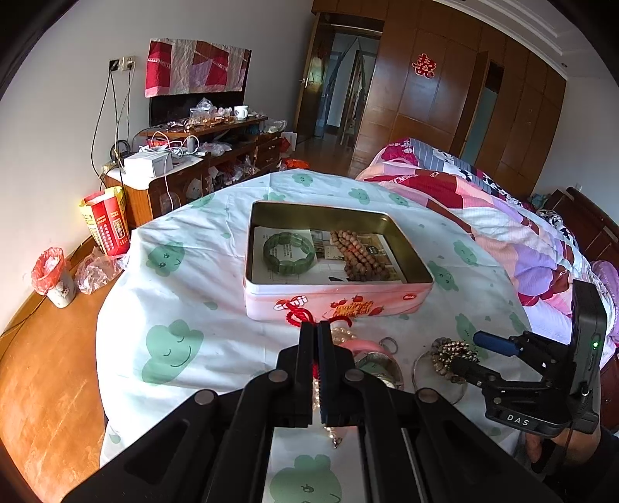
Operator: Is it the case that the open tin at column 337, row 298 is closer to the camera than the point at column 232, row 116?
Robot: yep
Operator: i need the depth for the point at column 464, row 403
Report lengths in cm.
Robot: 16.8 centimetres
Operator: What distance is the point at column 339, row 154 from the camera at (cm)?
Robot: 316.2 centimetres
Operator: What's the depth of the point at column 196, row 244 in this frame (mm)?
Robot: 262 millimetres
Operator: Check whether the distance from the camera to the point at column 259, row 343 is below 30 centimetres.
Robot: yep
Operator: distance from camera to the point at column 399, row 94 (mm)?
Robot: 2165 millimetres
